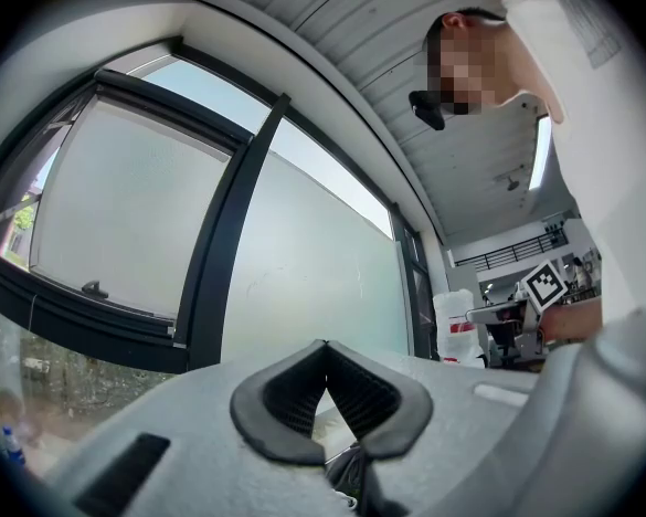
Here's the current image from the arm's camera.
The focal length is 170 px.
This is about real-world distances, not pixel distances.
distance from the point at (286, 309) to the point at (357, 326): 49 cm
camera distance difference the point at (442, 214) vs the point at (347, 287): 188 cm
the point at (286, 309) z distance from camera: 64 cm
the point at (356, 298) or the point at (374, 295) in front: The point at (356, 298)
